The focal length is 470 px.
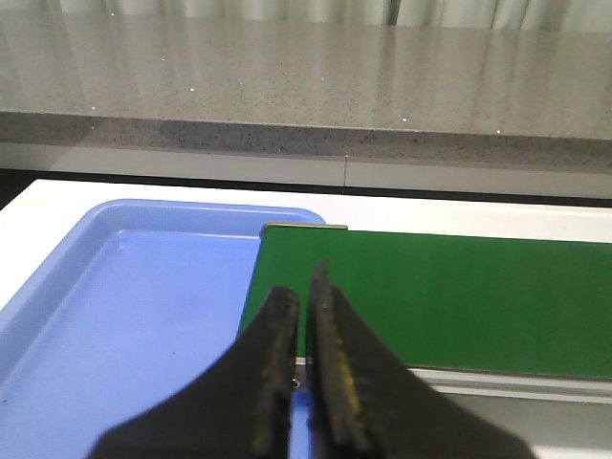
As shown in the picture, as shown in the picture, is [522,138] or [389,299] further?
[522,138]

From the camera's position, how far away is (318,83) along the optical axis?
71.1 cm

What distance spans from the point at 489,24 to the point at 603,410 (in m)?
0.885

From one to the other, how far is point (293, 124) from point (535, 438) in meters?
0.401

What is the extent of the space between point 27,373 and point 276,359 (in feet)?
1.230

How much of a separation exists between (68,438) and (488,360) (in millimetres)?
290

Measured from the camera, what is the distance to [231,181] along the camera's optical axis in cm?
63.2

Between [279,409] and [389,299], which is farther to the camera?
[389,299]

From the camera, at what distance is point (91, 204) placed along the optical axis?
23.24 inches

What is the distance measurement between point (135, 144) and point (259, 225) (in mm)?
212

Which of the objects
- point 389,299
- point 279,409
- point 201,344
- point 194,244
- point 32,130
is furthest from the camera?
point 32,130

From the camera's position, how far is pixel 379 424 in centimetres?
6.1

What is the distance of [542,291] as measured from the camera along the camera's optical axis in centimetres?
36.5

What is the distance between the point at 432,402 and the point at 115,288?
17.36 inches

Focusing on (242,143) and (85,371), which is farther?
(242,143)

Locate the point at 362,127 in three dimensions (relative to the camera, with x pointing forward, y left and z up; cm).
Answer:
(57.2, -6.8, 9.8)

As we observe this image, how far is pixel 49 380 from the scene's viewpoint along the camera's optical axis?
1.197ft

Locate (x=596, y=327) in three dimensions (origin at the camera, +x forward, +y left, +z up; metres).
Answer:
(0.332, -0.203, -0.084)

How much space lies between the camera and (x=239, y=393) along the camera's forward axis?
0.068 meters

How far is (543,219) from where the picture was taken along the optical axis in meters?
0.566

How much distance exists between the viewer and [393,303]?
0.353 meters

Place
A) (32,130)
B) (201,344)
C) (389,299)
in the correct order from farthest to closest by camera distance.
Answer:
(32,130)
(201,344)
(389,299)

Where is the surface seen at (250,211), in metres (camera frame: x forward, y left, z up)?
(0.523, 0.063, -0.004)
